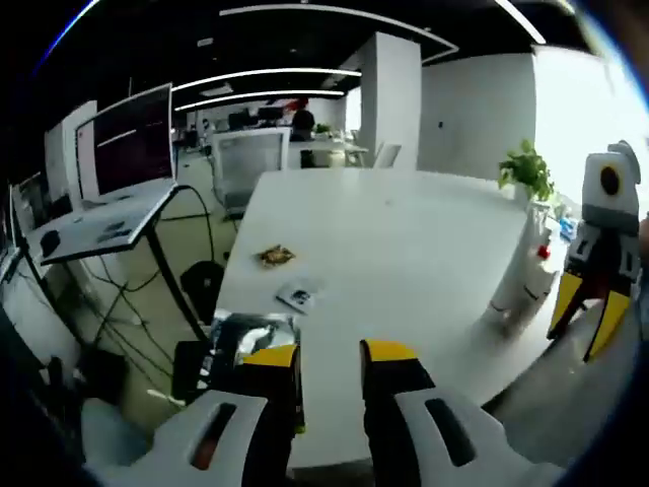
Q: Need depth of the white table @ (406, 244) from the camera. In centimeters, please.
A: 44.1
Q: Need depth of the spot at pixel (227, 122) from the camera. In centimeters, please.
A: 407.1
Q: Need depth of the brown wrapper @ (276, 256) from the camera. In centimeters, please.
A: 39.0
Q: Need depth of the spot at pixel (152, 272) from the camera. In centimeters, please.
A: 142.2
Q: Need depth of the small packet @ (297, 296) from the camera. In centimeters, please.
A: 30.4
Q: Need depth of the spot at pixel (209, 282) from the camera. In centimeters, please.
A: 110.5
